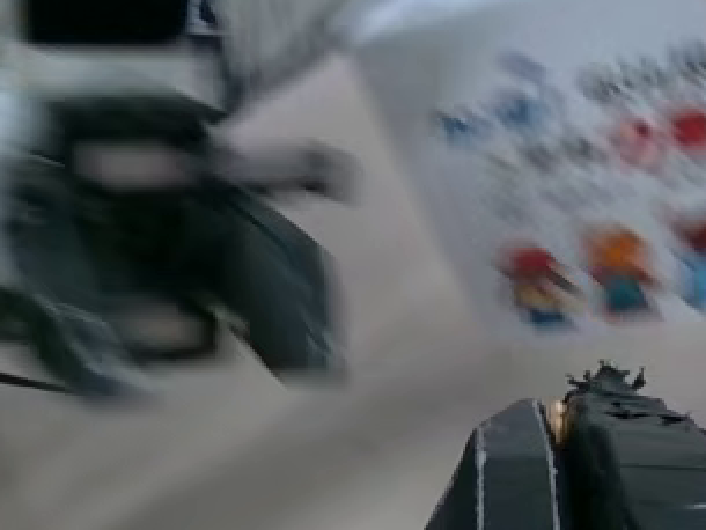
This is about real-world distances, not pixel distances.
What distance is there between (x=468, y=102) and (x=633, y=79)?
5.4cm

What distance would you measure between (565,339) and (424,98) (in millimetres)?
110

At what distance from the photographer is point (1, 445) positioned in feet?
1.566

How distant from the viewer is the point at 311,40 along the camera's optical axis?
0.791ft

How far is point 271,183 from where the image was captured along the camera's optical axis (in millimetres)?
215

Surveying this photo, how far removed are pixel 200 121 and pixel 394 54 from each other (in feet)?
0.343

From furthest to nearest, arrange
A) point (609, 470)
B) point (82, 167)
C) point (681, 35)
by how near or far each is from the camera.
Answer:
point (681, 35) → point (82, 167) → point (609, 470)

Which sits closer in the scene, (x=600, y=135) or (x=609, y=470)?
(x=609, y=470)

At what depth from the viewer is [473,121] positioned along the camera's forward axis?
30.4 cm

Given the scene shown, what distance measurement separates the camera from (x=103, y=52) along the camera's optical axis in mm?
212

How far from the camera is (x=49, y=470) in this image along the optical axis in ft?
1.444

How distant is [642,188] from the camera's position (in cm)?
29.5

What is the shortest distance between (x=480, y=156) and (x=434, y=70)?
0.033 meters

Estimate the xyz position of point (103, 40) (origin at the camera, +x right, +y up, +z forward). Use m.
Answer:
(-0.053, 0.048, 0.210)

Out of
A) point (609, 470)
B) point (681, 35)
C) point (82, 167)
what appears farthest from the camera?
point (681, 35)

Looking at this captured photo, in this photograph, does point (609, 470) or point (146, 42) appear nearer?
point (609, 470)

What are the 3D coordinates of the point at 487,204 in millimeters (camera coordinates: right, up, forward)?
(48, 21, 322)

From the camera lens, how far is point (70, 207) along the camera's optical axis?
20.7cm

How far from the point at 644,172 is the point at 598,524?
0.792 ft

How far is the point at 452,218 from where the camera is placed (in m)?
0.331

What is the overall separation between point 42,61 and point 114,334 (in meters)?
0.067

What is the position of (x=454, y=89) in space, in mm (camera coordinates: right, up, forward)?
(34, 56, 300)
